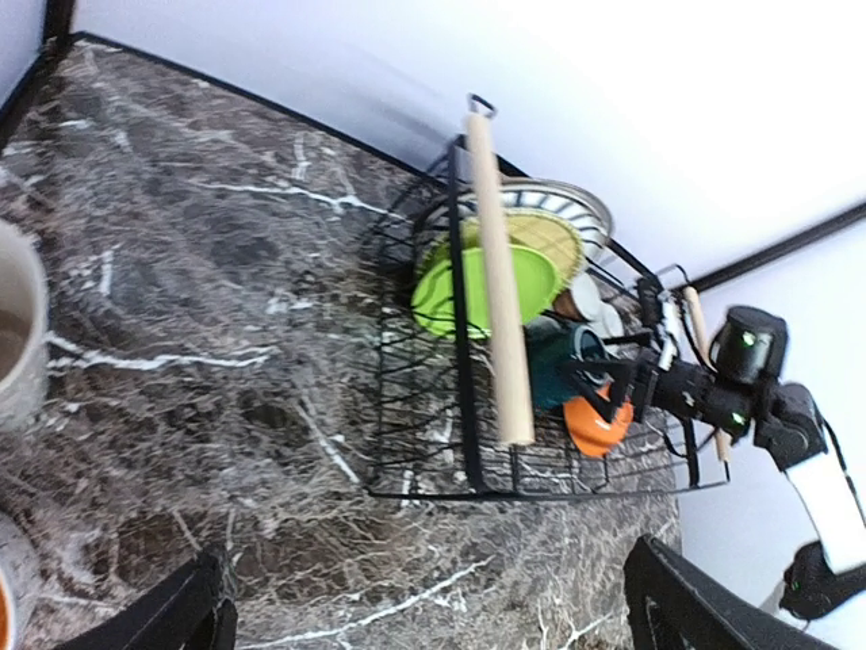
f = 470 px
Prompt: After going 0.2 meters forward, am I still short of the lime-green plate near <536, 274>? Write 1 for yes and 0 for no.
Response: 1

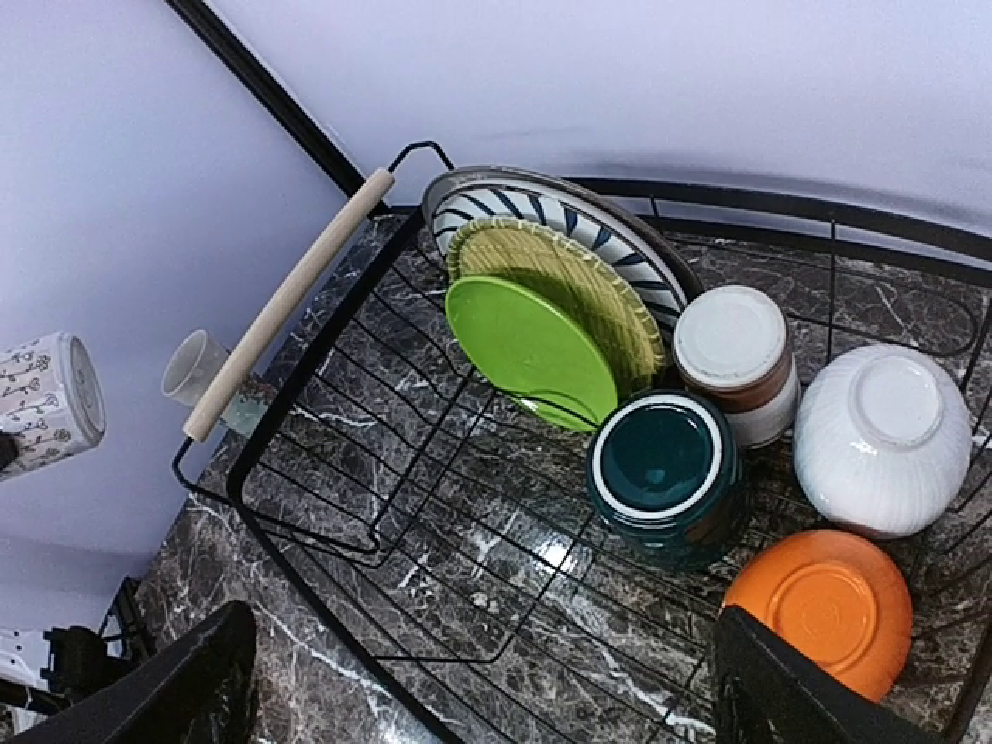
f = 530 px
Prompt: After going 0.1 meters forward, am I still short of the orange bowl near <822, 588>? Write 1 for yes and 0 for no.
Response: 0

